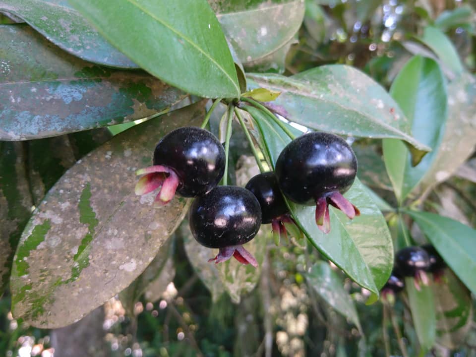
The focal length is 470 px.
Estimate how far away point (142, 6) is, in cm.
9.6
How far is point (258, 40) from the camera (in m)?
0.151
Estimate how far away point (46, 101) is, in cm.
11.3
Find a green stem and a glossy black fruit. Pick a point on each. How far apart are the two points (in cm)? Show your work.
Green stem: pixel (227, 142), depth ≈ 11.5 cm
Glossy black fruit: pixel (315, 167), depth ≈ 10.1 cm
Offset in the image plane ≈ 2.0 cm
Depth offset = 11.5 − 10.1 = 1.4 cm
Straight-line distance = √(offset in the image plane² + depth offset²) = √(2.0² + 1.4²) = 2.4 cm
